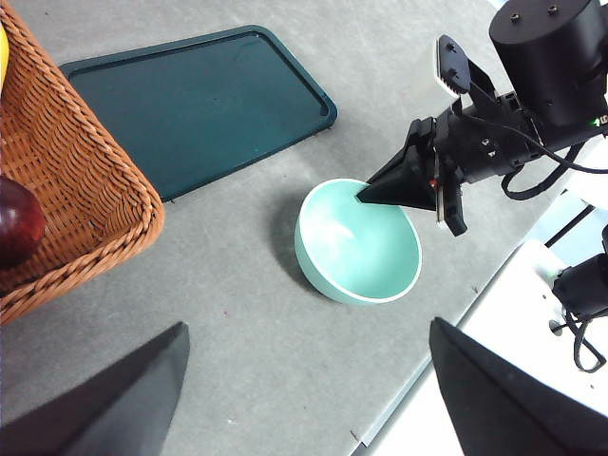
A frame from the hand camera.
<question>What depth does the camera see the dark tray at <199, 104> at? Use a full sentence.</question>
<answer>The distance from the camera to the dark tray at <199, 104> is 44.2 cm.</answer>
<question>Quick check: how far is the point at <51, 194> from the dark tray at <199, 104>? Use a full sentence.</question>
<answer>As the crow flies, the point at <51, 194> to the dark tray at <199, 104> is 17.1 cm.</answer>
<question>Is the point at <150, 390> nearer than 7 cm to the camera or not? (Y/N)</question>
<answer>N</answer>
